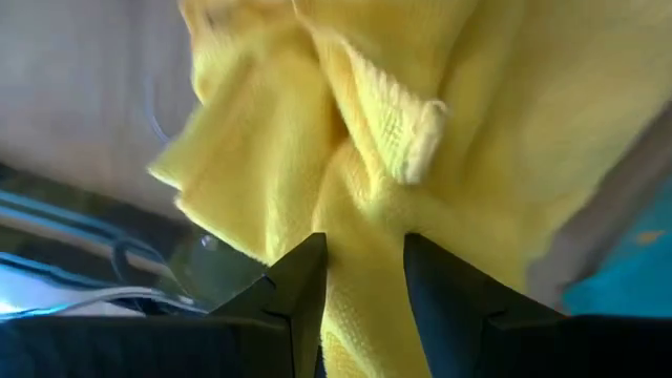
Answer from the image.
Input: Given the surface at x=107, y=50 and the surface at x=408, y=257, return the one farther from the camera.
Output: The surface at x=107, y=50.
Input: How much distance separates the camera from the surface at x=173, y=266?
Output: 222 mm.
Input: What distance separates the surface at x=613, y=59 from the camera?
Output: 130 mm.
Input: Can you tell how far the surface at x=401, y=30 is from the camera?
Output: 108 mm.
Input: Which is closer to where the photo was taken from, the surface at x=499, y=323 or the surface at x=419, y=76?
Output: The surface at x=499, y=323.
Input: how far is it the surface at x=107, y=50 to the surface at x=419, y=76
Output: 158 mm.
Input: How much is the distance from the surface at x=173, y=266 to the surface at x=613, y=59?
Output: 254 mm.
